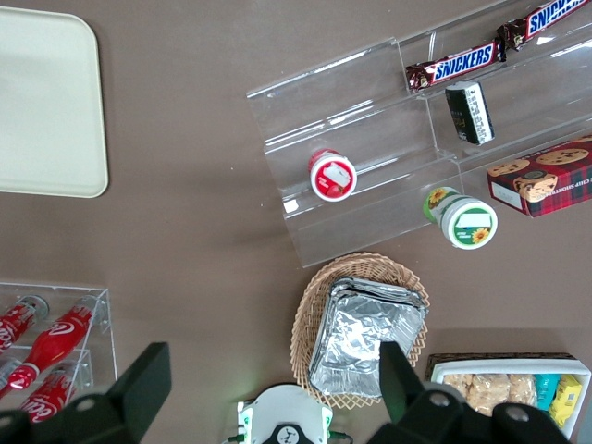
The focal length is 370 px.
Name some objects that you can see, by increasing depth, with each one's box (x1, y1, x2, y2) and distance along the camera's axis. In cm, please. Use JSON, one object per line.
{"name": "green white round container", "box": [424, 187, 498, 250], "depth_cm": 37.7}
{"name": "small black box", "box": [446, 81, 495, 145], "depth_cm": 42.3}
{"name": "chocolate bar", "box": [405, 39, 503, 92], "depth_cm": 47.5}
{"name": "silver foil package", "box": [309, 278, 428, 398], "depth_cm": 56.9}
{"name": "clear plastic organizer", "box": [247, 0, 592, 266], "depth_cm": 57.7}
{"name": "wicker basket", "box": [290, 253, 429, 410], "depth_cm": 62.1}

